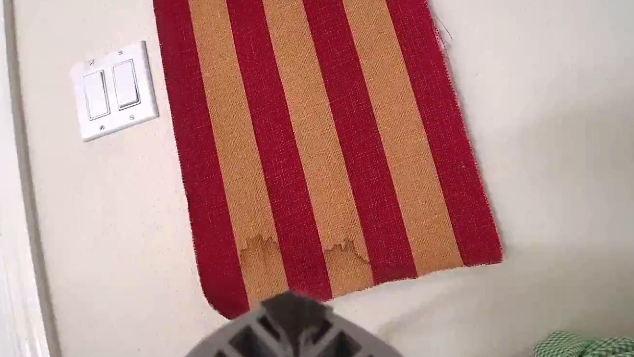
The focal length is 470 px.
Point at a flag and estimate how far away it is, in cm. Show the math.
Location: (332, 177)
Edges: (168, 94), (430, 15)
Span in the image = √((430 - 168)² + (94 - 15)²) = 274 px
Actual span ≈ 34.1 cm
Distance from the camera = focal length × actual span / span in the image = 470 × 34.1 / 274 = 58.5 cm
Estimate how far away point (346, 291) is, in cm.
52.2
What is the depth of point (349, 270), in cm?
53.0
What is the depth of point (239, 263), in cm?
54.4
